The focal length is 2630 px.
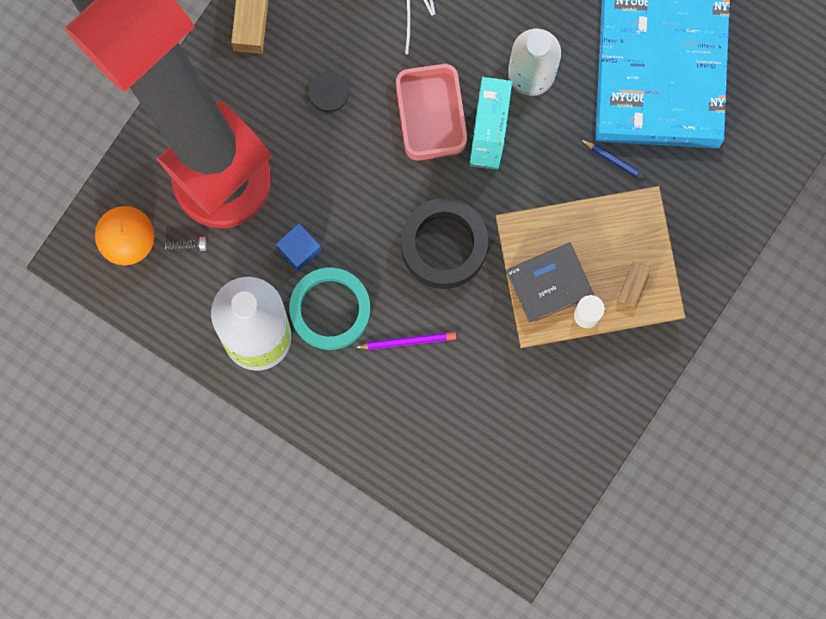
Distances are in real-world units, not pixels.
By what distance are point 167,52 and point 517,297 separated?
0.642 meters

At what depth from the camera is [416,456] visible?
337.2 cm

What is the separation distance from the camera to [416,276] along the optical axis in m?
3.383

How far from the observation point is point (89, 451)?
4153mm

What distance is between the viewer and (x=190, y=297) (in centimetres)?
339.7

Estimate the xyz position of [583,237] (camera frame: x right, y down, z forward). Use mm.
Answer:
(218, -92, 3349)

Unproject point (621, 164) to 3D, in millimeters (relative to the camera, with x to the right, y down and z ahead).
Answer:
(271, -189, 3415)

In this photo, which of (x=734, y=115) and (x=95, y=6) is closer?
(x=95, y=6)

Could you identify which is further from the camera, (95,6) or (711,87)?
(711,87)

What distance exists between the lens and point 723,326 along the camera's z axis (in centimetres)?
418.9

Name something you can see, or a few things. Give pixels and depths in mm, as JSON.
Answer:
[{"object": "pencil", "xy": [615, 161], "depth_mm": 3416}, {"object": "cylinder", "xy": [588, 311], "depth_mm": 3275}]

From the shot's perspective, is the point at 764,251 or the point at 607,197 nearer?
the point at 607,197

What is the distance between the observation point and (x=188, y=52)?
3440 millimetres

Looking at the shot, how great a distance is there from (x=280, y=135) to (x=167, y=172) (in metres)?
0.197

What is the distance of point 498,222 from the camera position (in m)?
3.351

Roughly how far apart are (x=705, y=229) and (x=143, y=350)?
3.685ft

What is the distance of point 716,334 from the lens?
4187 mm

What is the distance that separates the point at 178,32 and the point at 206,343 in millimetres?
621
